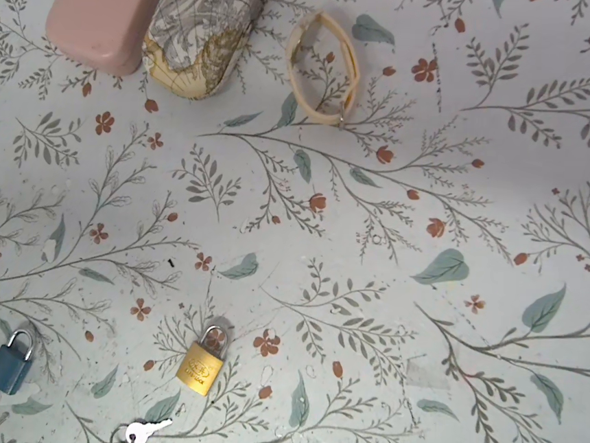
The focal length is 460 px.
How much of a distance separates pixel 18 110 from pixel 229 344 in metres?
0.245

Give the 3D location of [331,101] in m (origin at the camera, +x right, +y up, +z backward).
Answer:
(0.025, 0.078, -0.323)

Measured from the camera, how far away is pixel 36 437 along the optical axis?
1.028 feet

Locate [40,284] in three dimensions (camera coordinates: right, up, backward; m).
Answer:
(-0.190, -0.043, -0.332)

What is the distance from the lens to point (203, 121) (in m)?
0.335

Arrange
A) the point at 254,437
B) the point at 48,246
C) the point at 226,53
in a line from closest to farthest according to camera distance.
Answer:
the point at 254,437 → the point at 226,53 → the point at 48,246

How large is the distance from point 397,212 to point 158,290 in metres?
0.172

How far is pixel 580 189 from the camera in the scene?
292 mm

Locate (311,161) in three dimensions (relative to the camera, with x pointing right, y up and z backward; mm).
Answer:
(10, 39, -319)

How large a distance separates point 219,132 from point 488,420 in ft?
0.813

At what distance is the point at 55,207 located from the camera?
34.1 cm

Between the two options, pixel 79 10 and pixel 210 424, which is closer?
pixel 210 424

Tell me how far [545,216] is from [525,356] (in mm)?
81

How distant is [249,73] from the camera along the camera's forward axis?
33.6 cm

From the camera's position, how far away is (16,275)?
33.7 centimetres

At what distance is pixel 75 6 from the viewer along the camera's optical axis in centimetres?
33.2

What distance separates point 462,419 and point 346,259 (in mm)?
113

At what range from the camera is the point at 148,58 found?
0.315 meters

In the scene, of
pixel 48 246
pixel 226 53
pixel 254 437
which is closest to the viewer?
pixel 254 437

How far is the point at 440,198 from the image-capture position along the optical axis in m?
0.303

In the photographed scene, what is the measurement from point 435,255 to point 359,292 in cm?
5.3

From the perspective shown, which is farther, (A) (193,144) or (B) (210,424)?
(A) (193,144)
